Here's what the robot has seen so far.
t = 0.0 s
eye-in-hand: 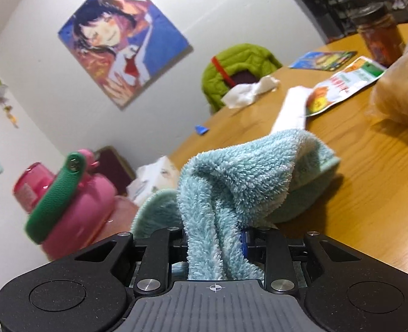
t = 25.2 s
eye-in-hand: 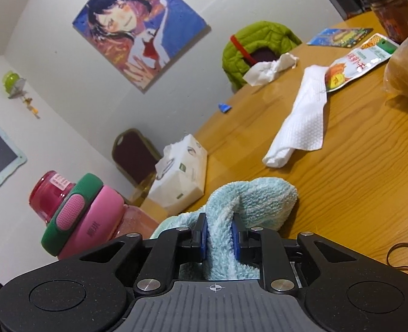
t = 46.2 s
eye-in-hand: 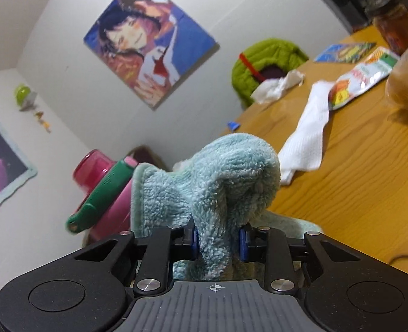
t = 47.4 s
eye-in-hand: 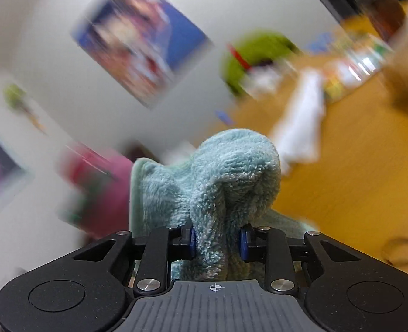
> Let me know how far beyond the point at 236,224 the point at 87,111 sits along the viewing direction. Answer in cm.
201
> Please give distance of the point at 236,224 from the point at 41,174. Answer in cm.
210
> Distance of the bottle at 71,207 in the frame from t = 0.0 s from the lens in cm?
15
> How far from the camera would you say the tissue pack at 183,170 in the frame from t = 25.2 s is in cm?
43
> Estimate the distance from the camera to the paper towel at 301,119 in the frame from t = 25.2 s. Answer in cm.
28
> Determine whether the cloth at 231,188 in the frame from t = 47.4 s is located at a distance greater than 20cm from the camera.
No.
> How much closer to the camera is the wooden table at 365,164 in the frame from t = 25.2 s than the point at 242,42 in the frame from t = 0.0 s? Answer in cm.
155
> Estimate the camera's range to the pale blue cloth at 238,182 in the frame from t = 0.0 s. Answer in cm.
9
